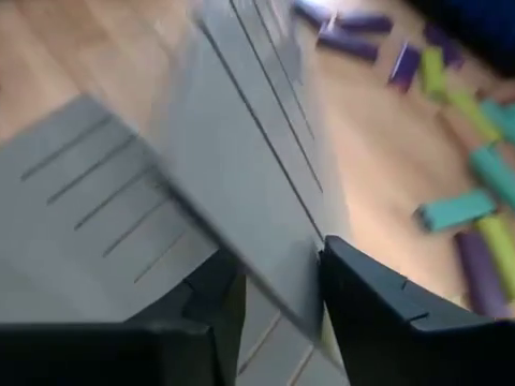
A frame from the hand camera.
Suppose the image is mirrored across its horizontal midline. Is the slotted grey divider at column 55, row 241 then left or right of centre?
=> Left
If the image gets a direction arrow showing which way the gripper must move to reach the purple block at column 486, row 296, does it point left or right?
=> Right
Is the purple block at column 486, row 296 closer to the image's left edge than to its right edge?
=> No
